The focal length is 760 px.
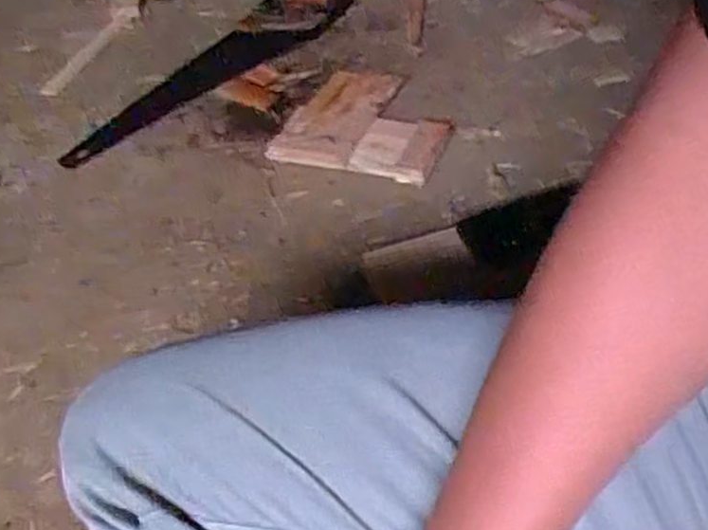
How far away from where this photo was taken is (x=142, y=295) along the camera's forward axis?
32.37 inches

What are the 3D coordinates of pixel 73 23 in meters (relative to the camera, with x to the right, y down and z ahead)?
(-0.505, -0.435, 1.368)

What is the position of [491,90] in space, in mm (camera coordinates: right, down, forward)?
(193, -245, 1058)

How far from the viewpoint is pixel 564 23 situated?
3.564 ft

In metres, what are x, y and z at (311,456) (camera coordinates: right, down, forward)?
(-0.022, 0.097, 0.384)

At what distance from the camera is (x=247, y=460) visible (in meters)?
0.39

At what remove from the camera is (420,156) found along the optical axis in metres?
0.93

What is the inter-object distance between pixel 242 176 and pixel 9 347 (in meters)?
0.33

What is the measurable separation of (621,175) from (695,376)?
8.4 centimetres

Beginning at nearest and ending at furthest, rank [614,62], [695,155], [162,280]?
1. [695,155]
2. [162,280]
3. [614,62]

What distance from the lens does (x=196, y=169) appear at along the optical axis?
37.55 inches

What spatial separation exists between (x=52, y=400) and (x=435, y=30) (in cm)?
75.5

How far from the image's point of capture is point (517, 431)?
295 mm

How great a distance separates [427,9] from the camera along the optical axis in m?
1.17

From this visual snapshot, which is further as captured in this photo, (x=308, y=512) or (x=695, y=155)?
(x=308, y=512)

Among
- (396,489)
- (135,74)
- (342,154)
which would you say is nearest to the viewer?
(396,489)

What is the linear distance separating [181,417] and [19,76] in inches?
40.25

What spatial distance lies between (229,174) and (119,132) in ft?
0.69

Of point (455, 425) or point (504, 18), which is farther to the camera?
point (504, 18)

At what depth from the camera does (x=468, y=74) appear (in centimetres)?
108.8

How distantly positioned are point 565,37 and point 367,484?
2.868 ft

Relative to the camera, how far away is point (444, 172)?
3.024ft

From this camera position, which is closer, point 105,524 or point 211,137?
point 105,524
